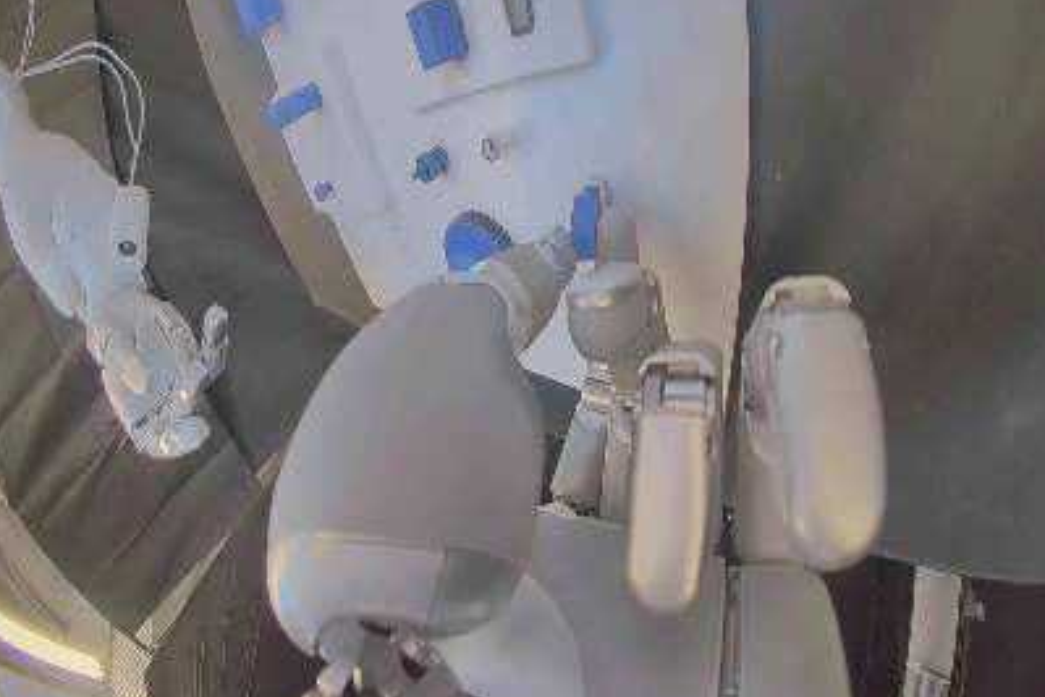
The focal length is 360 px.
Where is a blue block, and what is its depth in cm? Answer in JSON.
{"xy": [438, 24], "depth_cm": 12.2}
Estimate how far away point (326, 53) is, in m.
0.189
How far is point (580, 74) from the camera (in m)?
0.123
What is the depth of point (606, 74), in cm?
11.7
